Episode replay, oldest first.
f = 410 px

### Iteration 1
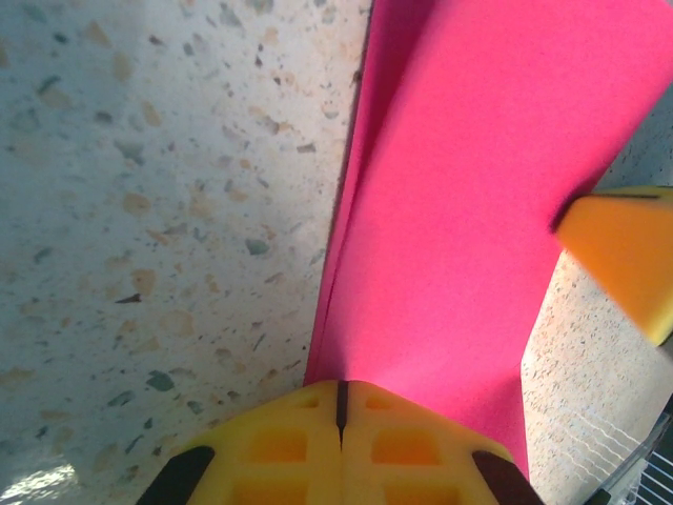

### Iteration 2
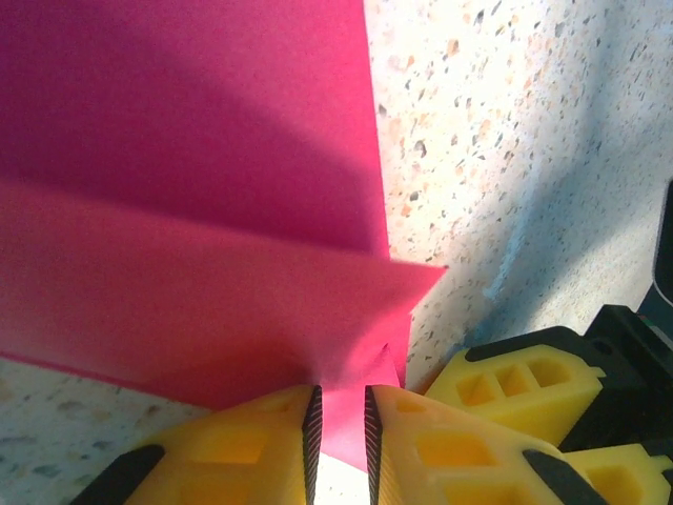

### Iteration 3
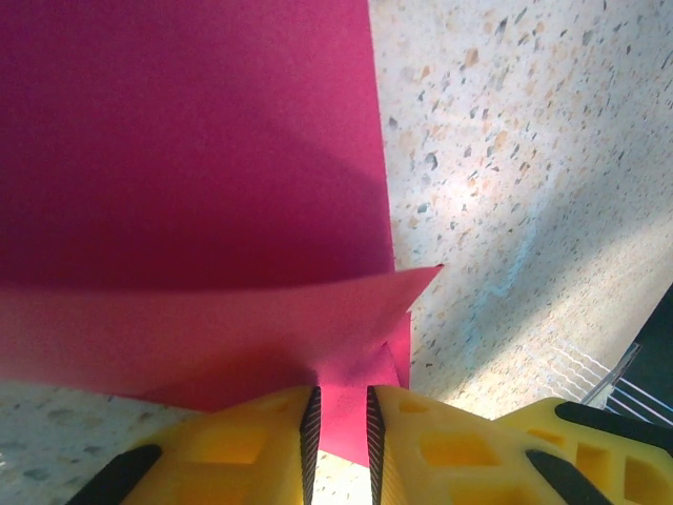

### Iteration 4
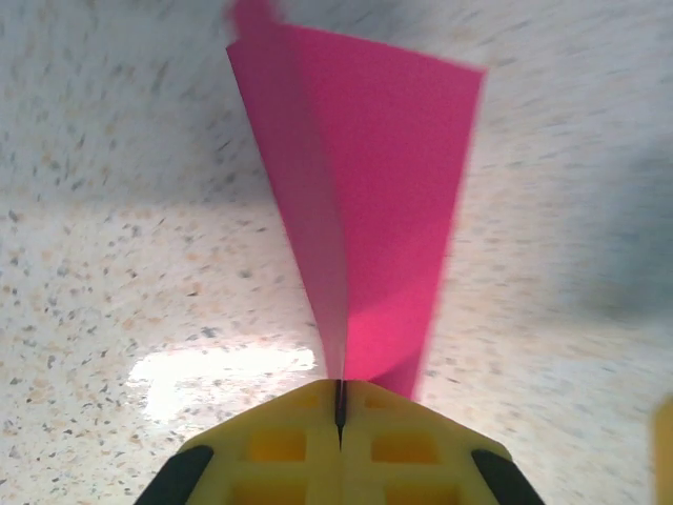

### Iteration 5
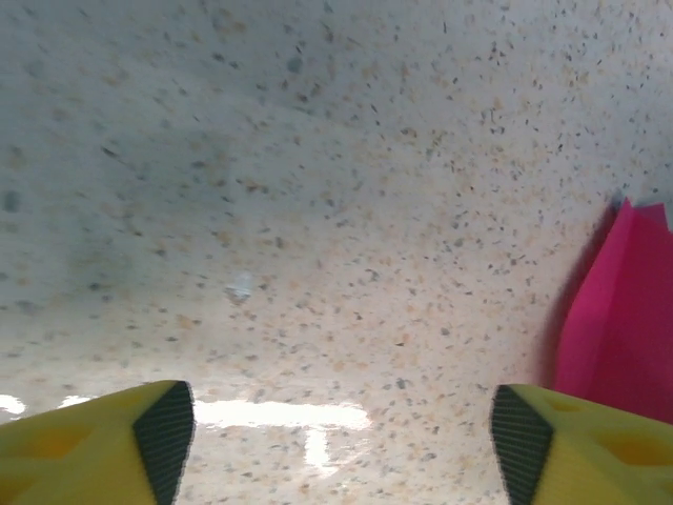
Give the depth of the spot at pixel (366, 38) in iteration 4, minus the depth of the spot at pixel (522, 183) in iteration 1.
1.4 in
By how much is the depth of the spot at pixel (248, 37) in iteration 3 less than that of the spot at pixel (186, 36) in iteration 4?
3.1 in
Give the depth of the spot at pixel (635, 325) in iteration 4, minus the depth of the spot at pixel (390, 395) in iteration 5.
1.8 in
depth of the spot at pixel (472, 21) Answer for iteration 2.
~3.1 in
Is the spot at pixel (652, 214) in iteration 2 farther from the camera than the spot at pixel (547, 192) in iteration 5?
yes
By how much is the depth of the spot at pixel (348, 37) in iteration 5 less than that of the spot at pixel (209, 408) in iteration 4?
1.3 in
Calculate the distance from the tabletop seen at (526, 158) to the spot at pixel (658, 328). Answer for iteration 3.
~22.0 in
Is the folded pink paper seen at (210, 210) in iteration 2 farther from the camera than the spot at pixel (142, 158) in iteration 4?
no
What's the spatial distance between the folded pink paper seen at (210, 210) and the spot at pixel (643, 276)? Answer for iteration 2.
~18.5 in
